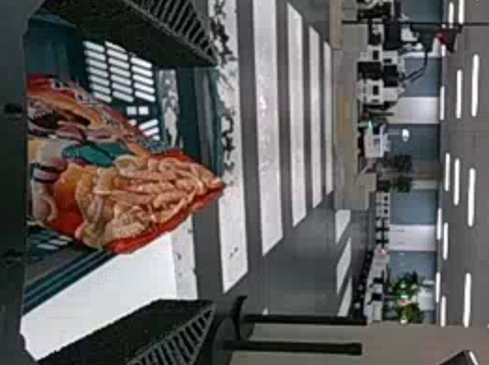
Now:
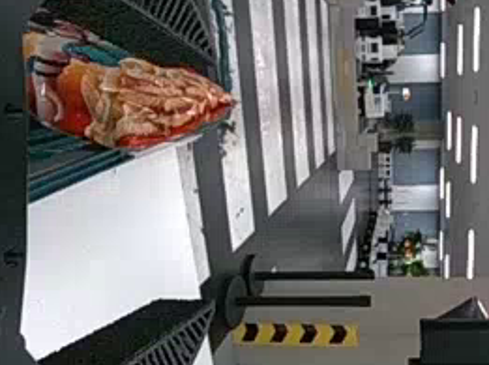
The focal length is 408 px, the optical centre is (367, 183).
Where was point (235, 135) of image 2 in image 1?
[232, 175]
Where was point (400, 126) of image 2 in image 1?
[398, 166]
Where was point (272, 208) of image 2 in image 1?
[266, 248]
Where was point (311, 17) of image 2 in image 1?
[315, 61]
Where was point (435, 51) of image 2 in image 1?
[435, 94]
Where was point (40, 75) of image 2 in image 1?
[38, 182]
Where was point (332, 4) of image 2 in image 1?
[336, 48]
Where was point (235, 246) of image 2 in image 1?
[226, 286]
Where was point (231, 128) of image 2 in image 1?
[229, 168]
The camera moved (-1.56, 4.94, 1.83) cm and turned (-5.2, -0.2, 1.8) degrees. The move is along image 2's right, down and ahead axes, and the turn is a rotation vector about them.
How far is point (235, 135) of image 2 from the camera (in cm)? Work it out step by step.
Match in image 1: (232, 175)
Lens distortion: small
With the camera's turn undone = (232, 175) rotated by (5.2, 0.2, -1.8) degrees = (232, 142)
Disparity in y = 142 - 135 = 7 px, too small to triangulate
Estimated depth: about 268.7 cm
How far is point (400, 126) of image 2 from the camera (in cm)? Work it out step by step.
Match in image 1: (398, 166)
Lens distortion: small
With the camera's turn undone = (398, 166) rotated by (5.2, 0.2, -1.8) degrees = (399, 128)
Disparity in y = 128 - 126 = 2 px, too small to triangulate
Estimated depth: about 1175.0 cm
